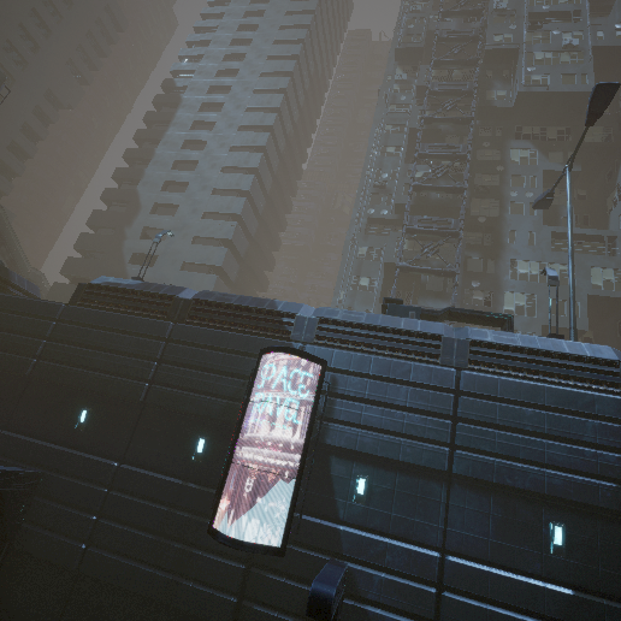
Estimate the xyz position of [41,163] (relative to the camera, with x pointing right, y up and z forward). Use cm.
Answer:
(-4870, 2659, 6979)

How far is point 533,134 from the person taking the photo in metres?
36.2

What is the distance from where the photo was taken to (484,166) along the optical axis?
35.4 metres

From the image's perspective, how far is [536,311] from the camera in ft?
95.3

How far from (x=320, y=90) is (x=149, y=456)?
58369 mm

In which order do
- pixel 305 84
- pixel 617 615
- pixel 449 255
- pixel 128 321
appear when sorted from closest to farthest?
pixel 617 615
pixel 128 321
pixel 449 255
pixel 305 84

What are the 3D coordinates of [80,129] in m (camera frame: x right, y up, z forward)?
(-45.45, 35.59, 76.11)

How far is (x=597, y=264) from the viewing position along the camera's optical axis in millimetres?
29719

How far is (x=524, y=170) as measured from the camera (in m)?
34.5

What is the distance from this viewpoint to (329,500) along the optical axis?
13.2 meters

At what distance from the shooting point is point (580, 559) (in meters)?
11.4

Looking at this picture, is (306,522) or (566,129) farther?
(566,129)

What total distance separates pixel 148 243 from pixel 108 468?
28.0 m

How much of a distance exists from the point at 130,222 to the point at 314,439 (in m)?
34.9

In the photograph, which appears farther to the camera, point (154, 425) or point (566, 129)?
point (566, 129)

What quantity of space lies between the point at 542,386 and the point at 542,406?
67 centimetres

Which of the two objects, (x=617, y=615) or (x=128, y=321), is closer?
(x=617, y=615)

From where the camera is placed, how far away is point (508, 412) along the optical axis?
43.3 feet

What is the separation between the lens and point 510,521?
1204cm

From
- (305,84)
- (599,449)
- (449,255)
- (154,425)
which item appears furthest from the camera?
(305,84)

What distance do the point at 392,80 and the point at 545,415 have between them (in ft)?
135

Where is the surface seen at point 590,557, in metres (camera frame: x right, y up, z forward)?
(8.28, -7.33, 11.34)

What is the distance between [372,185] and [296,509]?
30.5m
